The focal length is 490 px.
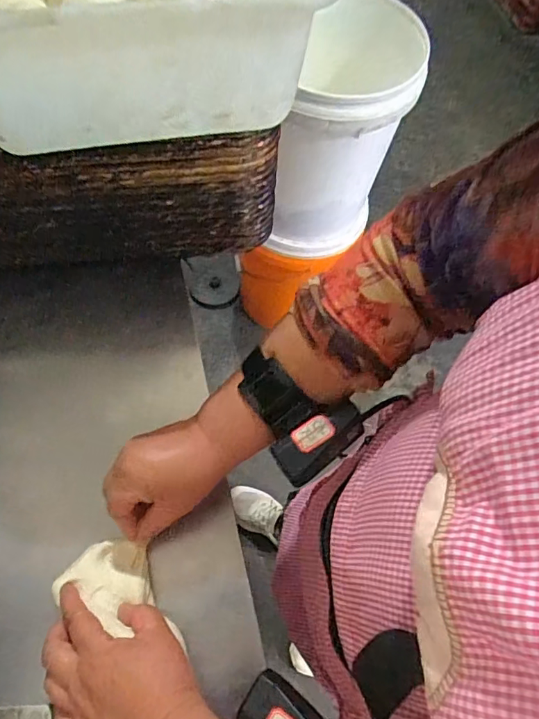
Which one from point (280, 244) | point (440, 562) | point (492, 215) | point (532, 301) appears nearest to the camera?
point (440, 562)

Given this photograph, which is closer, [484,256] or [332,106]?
[484,256]

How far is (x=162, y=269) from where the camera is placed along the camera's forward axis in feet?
1.839

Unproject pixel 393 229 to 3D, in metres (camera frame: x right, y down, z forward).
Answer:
(0.076, -0.080, 0.336)

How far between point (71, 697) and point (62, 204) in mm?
423

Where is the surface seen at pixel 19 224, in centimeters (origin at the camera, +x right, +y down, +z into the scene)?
(-25.1, -13.3, 47.6)

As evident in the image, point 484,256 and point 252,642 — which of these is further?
point 252,642

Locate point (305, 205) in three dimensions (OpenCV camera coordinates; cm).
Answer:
(6.5, -31.1, 107.0)

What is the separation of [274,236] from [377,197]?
0.952m

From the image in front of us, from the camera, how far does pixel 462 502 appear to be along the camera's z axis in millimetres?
222

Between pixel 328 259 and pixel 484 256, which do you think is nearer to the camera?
pixel 484 256

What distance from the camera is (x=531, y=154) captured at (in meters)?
0.273

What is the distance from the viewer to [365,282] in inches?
13.44

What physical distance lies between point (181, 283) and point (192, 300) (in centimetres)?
93.6

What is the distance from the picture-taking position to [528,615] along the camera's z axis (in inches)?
6.74

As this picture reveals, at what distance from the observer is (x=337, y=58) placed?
1072 mm

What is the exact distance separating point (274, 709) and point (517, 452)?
206 millimetres

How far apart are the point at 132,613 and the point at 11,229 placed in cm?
38.3

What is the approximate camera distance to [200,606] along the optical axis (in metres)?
0.414

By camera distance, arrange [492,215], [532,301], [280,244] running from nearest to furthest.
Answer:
[532,301]
[492,215]
[280,244]

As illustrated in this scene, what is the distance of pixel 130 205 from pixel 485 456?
15.64 inches

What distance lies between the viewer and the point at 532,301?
0.776 ft

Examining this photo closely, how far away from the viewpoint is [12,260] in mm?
505
